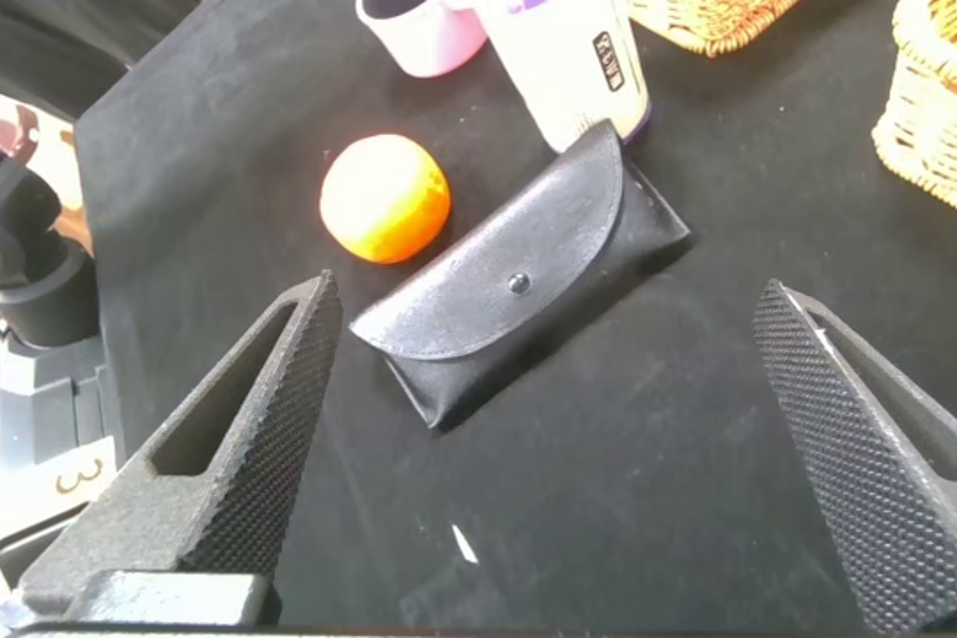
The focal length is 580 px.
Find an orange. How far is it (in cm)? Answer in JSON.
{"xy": [385, 194], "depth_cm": 32.0}
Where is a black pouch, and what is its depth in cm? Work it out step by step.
Location: (582, 229)
Endpoints: (479, 225), (558, 323)
Apparent span = √((558 - 479)² + (323 - 225)²) = 126 px
Real span ≈ 6.5 cm
Distance = focal length · real span / apparent span = 580 · 6.5 / 126 = 29.9 cm
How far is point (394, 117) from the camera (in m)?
0.418
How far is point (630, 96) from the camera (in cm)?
29.5
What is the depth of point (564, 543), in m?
0.247
